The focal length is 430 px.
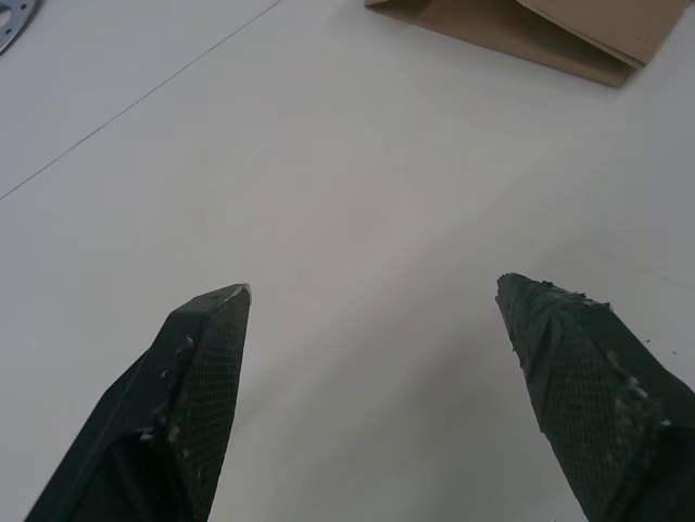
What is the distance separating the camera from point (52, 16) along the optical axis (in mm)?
358

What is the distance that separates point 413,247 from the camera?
0.18 m

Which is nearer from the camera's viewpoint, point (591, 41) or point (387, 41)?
point (591, 41)

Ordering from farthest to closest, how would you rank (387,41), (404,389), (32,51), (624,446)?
1. (32,51)
2. (387,41)
3. (404,389)
4. (624,446)

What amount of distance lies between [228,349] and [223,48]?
25.9 cm

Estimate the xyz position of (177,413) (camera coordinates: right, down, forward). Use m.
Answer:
(-0.024, 0.022, 0.061)

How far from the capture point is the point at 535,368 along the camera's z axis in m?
0.09

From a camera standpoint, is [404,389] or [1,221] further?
[1,221]

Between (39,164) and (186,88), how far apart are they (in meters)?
0.11

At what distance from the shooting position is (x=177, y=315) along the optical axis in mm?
75

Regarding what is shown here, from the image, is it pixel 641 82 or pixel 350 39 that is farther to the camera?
pixel 350 39

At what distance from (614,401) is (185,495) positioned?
6.5 cm

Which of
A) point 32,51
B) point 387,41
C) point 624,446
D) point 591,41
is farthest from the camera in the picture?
point 32,51

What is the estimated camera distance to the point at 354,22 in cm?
25.6

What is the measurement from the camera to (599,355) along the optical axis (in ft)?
0.21

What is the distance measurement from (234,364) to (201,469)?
2.3cm

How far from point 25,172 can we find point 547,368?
13.25 inches

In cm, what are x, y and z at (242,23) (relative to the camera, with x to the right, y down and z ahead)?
(-7.2, -16.2, 28.7)

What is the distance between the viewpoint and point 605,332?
6.9 cm

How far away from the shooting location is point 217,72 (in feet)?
0.89

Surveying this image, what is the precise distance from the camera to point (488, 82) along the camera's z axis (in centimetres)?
21.1

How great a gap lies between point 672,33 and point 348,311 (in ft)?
0.64

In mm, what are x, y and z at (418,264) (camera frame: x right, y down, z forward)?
(28, 1, 174)
